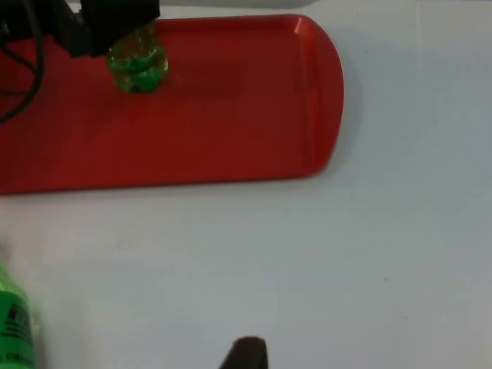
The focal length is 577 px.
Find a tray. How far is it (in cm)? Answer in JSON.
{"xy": [219, 127], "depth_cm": 57.7}
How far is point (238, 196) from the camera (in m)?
0.521
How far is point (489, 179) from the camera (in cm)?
52.4
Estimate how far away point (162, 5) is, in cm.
75.6
